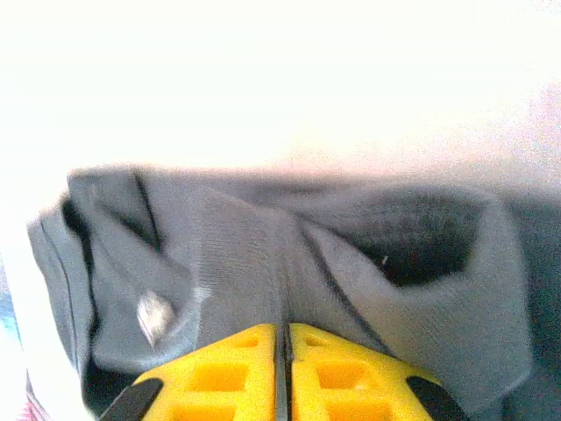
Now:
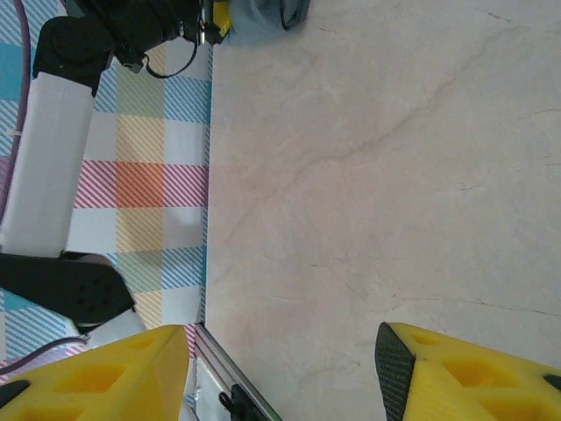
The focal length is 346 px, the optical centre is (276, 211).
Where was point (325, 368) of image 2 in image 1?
out of view
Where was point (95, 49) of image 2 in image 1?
moved
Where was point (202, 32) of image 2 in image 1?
out of view
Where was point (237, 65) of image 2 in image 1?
out of view
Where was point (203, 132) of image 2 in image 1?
out of view
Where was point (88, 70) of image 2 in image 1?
moved
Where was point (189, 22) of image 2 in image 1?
out of view
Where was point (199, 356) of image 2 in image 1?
out of view
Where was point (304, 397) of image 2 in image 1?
out of view
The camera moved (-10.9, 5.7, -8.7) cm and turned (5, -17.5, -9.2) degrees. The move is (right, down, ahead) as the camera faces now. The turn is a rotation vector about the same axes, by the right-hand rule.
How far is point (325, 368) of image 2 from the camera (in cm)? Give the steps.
In image 1: out of view, so can't triangulate
Depth ≈ 37.8 cm
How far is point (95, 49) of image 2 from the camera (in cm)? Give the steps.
In image 1: it moved, so can't triangulate
Depth ≈ 34.1 cm
